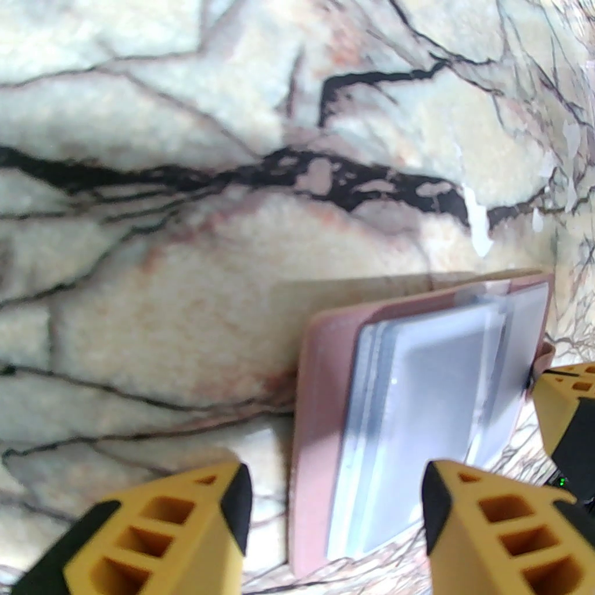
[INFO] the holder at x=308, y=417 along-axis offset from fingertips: 6 millimetres.
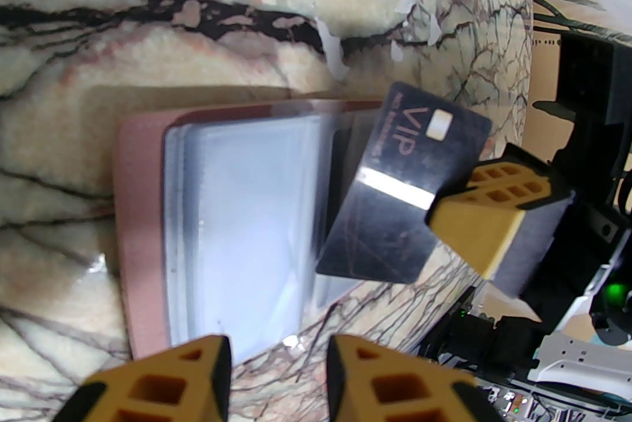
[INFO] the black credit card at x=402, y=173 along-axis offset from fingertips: 63 millimetres.
